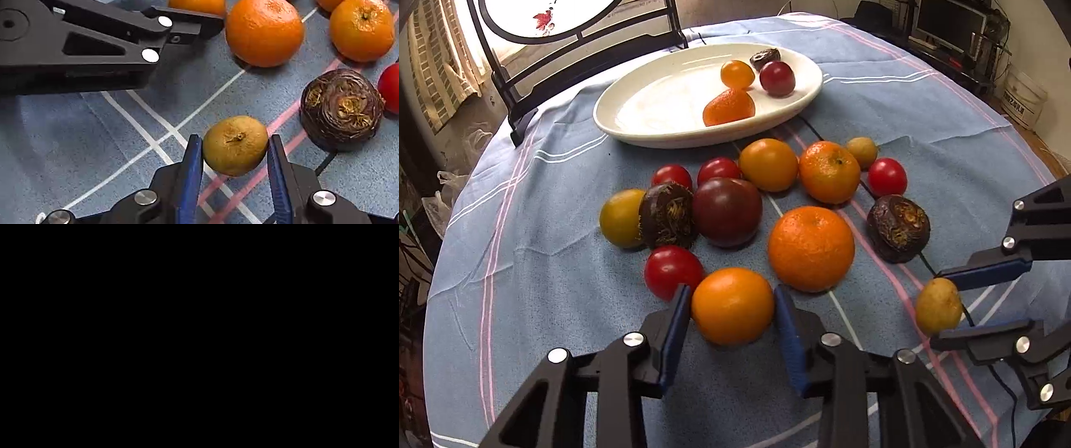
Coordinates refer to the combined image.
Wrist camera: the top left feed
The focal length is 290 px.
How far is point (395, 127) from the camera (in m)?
0.148
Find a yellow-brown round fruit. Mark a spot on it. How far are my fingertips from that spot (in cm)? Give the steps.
Where the fingertips would meet: pixel (238, 149), depth: about 12.9 cm
Yellow-brown round fruit: pixel (235, 145), depth: about 11.2 cm
Ahead = object depth - fingertip depth = 11.2 - 12.9 = -1.7 cm
Right of the fingertips: about -0.1 cm
Down from the fingertips: about -0.6 cm
Straight-line distance = sqrt(ahead^2 + right^2 + down^2) = sqrt((-1.7)^2 + (-0.1)^2 + (-0.6)^2) = 1.8 cm
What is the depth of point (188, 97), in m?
0.168
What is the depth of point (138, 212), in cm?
6.9
